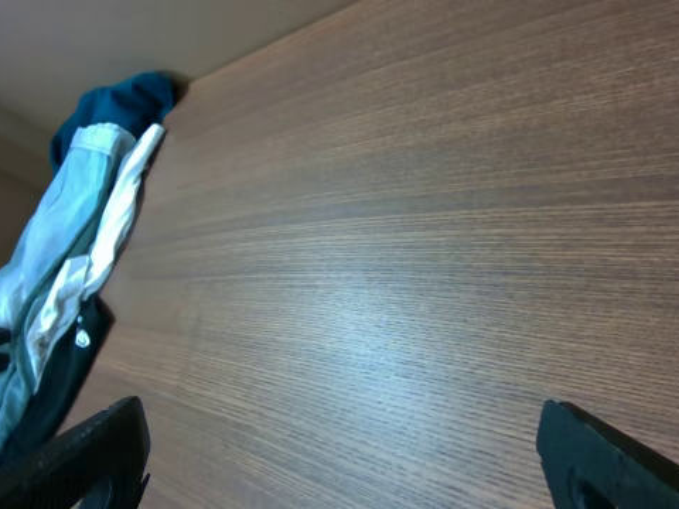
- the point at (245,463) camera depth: 0.299 m
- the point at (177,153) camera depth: 0.553 m
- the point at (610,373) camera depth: 0.189 m
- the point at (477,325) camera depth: 0.235 m
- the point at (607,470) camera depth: 0.070 m
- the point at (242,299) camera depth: 0.366 m
